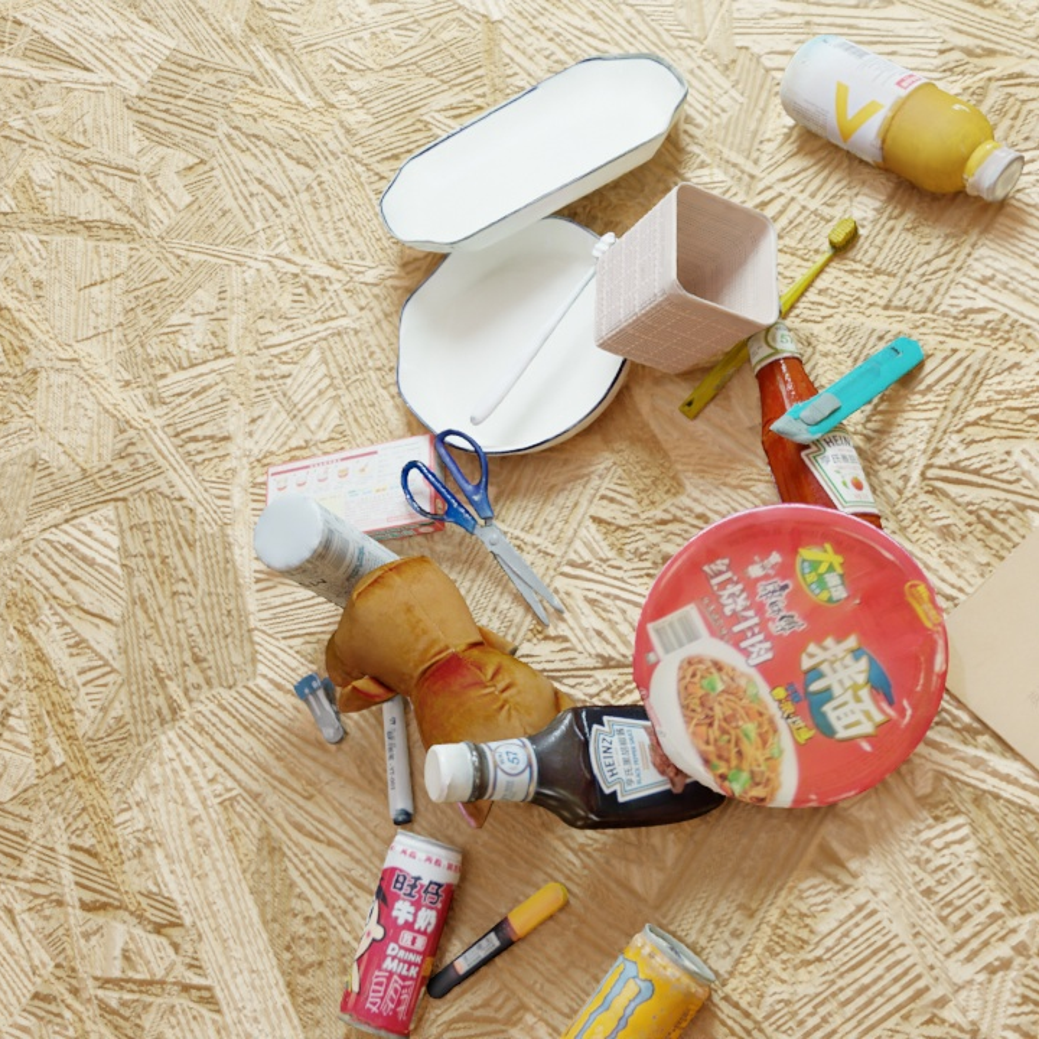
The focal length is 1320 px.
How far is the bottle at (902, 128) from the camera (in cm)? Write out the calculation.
Opposite edges: (788, 66), (1018, 181)
Real size across the view: about 18.7 cm
Apparent size = sqrt((1018 - 788)^2 + (181 - 66)^2) = 257 px
Distance = focal length * real size / apparent size = 1320 * 18.7 / 257 = 96.0 cm
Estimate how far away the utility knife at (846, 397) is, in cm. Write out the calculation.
Opposite edges: (783, 437), (921, 347)
Real size across the view: about 11.2 cm
Apparent size = sqrt((921 - 783)^2 + (437 - 347)^2) = 165 px
Distance = focal length * real size / apparent size = 1320 * 11.2 / 165 = 89.6 cm
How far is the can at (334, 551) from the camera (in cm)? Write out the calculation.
Opposite edges: (264, 508), (367, 575)
Real size across the view: about 9.1 cm
Apparent size = sqrt((367 - 264)^2 + (575 - 508)^2) = 123 px
Distance = focal length * real size / apparent size = 1320 * 9.1 / 123 = 97.7 cm
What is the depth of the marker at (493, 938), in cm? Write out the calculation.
Opposite edges: (427, 991), (565, 887)
Real size across the view: about 12.0 cm
Apparent size = sqrt((565 - 427)^2 + (991 - 887)^2) = 173 px
Distance = focal length * real size / apparent size = 1320 * 12.0 / 173 = 91.6 cm
